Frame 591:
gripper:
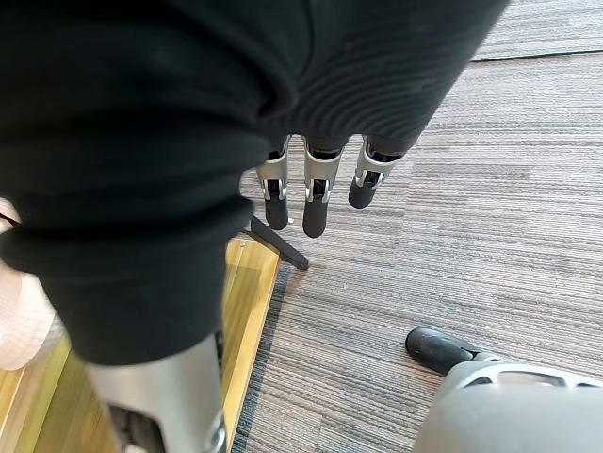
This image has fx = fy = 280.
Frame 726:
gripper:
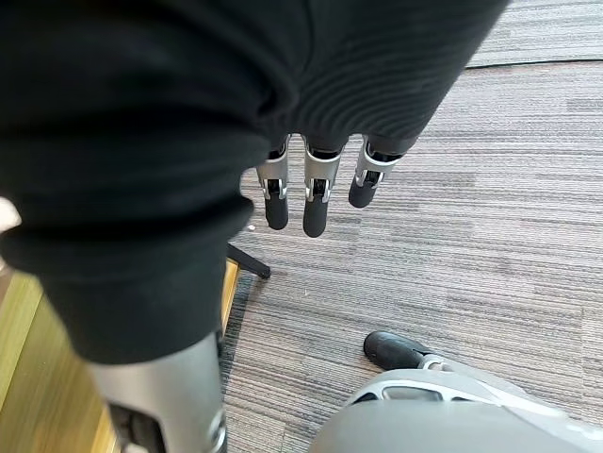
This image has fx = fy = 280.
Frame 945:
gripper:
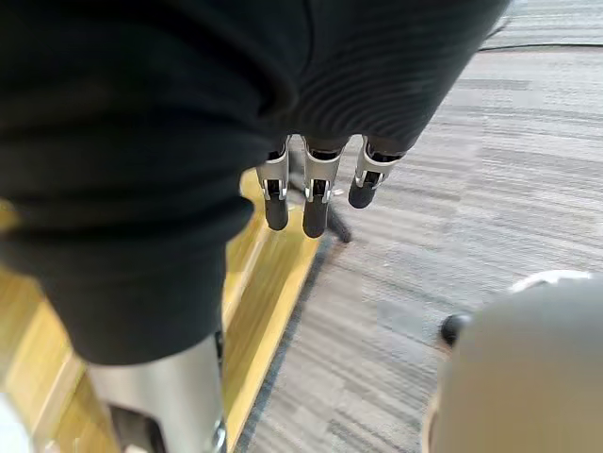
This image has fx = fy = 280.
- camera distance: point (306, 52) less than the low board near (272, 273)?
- Yes.
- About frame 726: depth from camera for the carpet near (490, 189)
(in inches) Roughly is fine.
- I'd say 22in.
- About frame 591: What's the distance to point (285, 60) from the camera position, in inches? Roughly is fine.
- 2in.
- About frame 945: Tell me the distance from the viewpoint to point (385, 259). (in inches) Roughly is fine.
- The depth is 24in.
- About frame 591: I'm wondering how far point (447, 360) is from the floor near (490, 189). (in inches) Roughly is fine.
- approx 13in
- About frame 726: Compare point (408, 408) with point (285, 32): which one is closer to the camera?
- Point (285, 32), I think.
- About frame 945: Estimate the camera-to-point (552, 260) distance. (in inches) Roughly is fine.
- 19in.
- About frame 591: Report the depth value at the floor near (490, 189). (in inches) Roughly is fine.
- The floor near (490, 189) sits about 21in away.
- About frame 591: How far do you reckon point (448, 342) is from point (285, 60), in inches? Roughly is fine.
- Somewhere around 22in.
